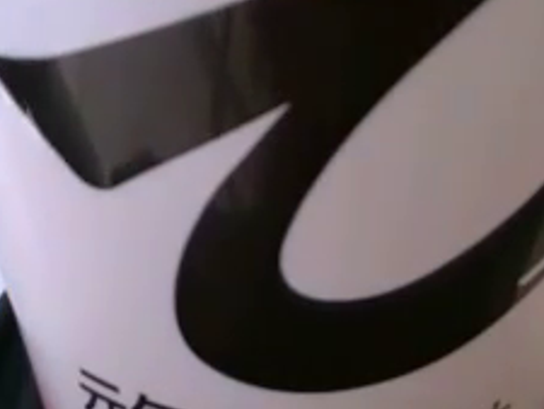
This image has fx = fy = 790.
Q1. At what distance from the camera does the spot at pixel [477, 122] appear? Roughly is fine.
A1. 0.05 metres

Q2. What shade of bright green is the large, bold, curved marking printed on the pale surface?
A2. It is black, not green.

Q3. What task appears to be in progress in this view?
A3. The task is unclear, but the camera appears to be close to a pale object with printed markings, possibly to approach or handle it.

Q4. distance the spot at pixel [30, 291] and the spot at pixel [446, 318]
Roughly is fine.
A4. 0.04 metres

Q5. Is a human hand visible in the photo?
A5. No, there is no human hand in view.

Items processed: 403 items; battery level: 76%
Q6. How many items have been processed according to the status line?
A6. 403 items

